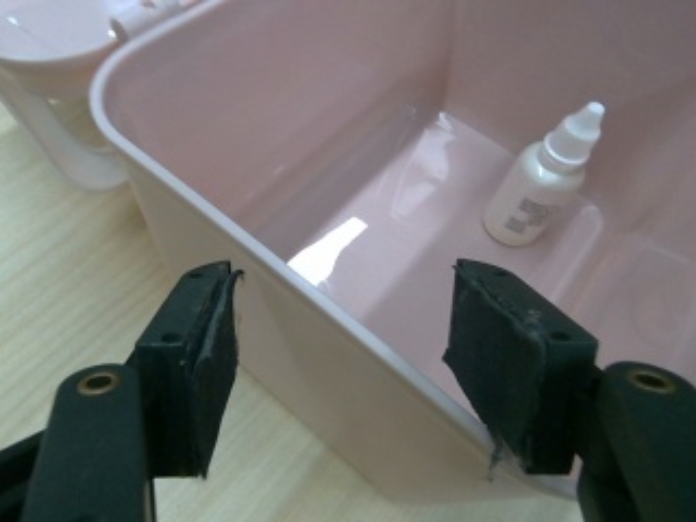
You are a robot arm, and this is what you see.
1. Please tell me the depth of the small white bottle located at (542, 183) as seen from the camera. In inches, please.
around 8.5 in
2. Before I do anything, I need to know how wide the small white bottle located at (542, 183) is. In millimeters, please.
around 31 mm
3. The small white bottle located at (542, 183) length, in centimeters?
around 8.0 cm
